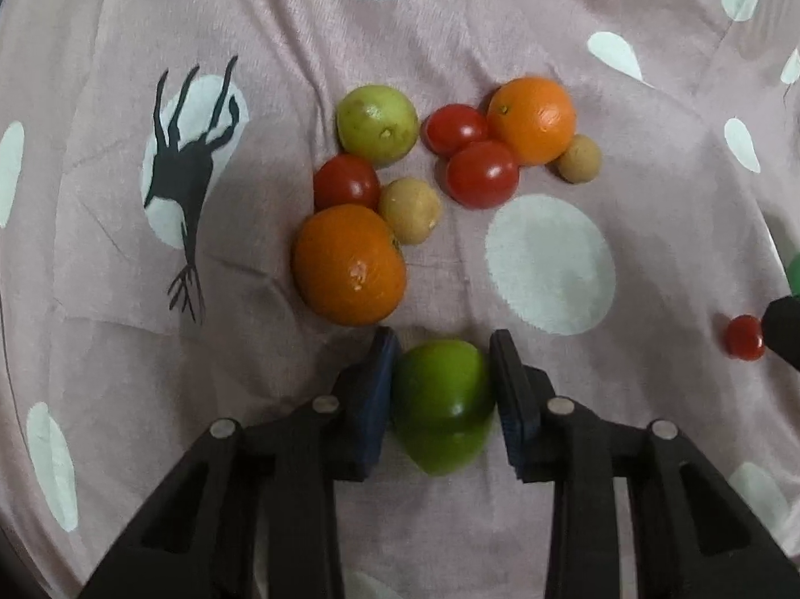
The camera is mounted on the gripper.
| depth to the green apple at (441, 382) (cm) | 9.7 |
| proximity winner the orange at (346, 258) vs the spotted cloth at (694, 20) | orange |
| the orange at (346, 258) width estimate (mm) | 34 |
